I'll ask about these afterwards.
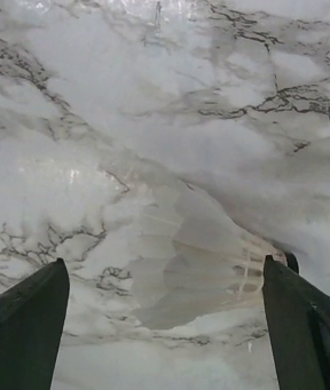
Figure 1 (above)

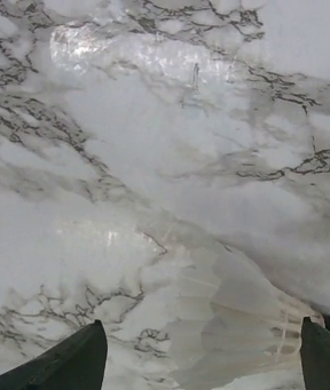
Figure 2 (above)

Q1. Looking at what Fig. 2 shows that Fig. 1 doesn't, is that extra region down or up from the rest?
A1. up

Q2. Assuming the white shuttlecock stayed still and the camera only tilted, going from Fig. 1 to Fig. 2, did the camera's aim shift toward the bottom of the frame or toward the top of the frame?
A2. toward the top of the frame

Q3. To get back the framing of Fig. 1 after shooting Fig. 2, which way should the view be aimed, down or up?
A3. down

